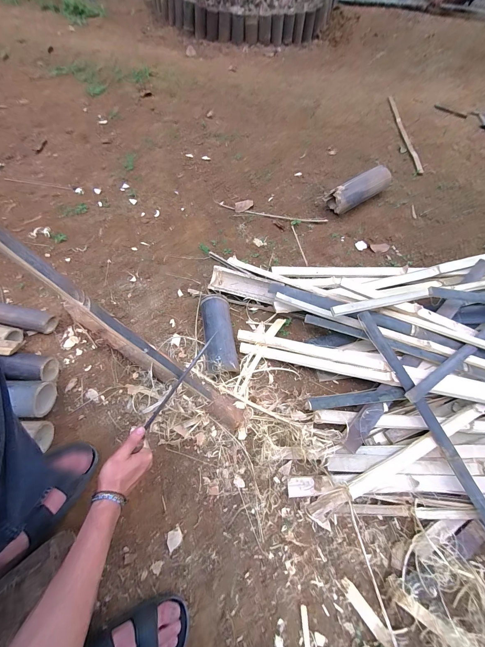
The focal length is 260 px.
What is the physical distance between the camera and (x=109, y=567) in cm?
50.4

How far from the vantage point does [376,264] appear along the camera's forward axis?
102.3cm

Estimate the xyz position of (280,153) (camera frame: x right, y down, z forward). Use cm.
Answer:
(18.7, -83.5, 126.6)

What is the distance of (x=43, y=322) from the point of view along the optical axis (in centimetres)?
69.4

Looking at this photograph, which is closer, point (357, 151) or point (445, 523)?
point (445, 523)

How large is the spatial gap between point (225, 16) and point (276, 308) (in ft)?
7.33

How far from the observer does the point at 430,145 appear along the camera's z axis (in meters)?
1.44

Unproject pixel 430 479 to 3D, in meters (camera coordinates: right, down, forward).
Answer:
(0.452, 0.377, 0.620)

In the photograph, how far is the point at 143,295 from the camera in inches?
32.79

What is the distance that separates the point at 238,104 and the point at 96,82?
0.77 metres

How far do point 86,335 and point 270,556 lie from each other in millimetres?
716

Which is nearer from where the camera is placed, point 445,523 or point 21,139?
point 445,523

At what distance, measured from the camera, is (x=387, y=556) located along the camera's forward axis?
0.57m

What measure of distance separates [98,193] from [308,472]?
1.23 metres

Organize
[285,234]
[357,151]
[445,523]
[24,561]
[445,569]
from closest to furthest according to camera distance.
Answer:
1. [24,561]
2. [445,569]
3. [445,523]
4. [285,234]
5. [357,151]

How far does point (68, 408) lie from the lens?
0.64 meters

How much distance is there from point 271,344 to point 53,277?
554mm

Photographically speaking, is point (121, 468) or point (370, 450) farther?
point (370, 450)

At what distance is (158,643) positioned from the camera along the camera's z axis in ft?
1.45

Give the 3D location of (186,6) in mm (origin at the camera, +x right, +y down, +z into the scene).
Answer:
(-370, -2104, 1712)

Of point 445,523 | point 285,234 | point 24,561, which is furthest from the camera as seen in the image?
point 285,234

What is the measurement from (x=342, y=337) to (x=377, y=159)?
1.09 meters

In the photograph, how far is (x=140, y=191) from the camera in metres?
1.07
